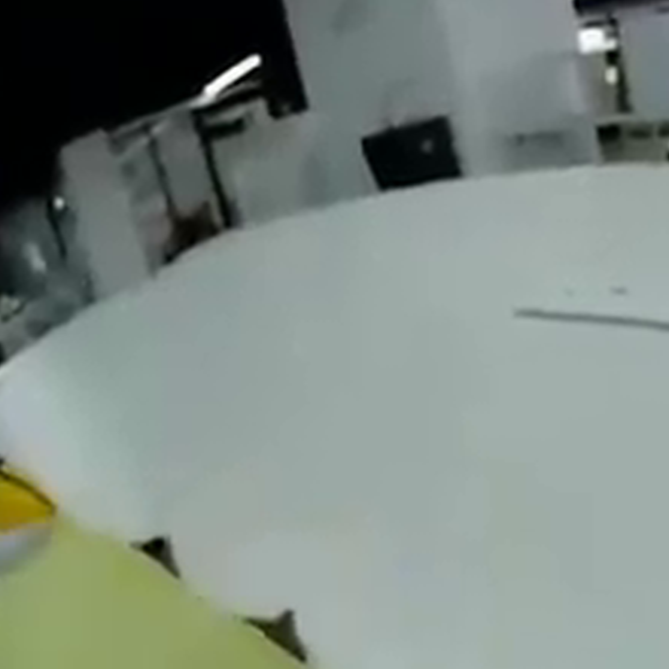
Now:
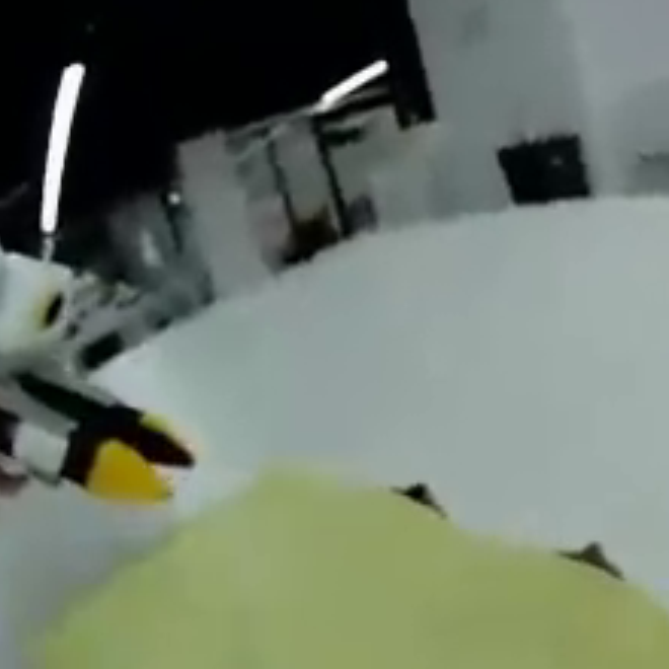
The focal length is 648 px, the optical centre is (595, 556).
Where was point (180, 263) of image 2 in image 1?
[64, 268]
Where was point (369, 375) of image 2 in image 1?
[169, 400]
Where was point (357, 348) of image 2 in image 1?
[170, 367]
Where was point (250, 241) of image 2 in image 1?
[135, 239]
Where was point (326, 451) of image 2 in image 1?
[108, 495]
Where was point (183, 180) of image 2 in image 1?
[68, 184]
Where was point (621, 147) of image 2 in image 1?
[495, 128]
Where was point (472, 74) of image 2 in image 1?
[346, 61]
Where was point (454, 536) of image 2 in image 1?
[179, 601]
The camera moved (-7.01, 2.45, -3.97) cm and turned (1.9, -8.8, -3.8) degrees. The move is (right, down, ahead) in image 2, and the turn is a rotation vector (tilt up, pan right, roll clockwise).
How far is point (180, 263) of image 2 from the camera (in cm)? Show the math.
Same point in image 1: (64, 268)
Lens distortion: too large to triangulate
Depth ≈ 492.2 cm
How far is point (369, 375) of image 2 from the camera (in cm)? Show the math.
Same point in image 1: (169, 400)
Lens distortion: too large to triangulate
Depth ≈ 51.9 cm
